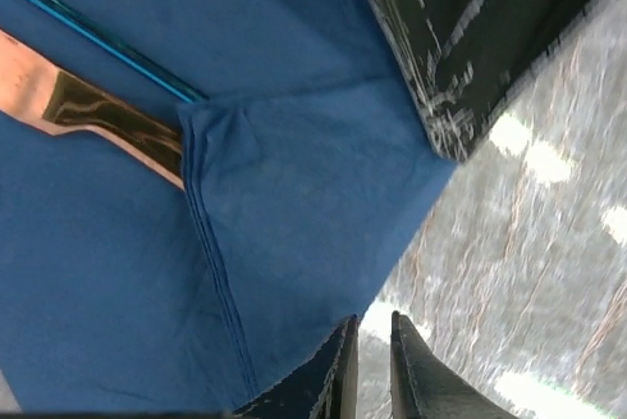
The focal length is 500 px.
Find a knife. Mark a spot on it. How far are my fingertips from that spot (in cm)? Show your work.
Where the fingertips would meet: at (372, 327), depth ≈ 14.9 cm
Knife: at (5, 73), depth ≈ 13.8 cm
Forward = object depth - fingertip depth = 13.8 - 14.9 = -1.1 cm
Right of the fingertips ≈ -10.2 cm
Down from the fingertips ≈ -7.2 cm
Straight-line distance = √(forward² + right² + down²) = √((-1.1)² + (-10.2)² + (-7.2)²) = 12.5 cm
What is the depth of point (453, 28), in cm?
12.9
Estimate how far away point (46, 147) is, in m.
0.147
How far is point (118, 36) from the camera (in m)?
0.144
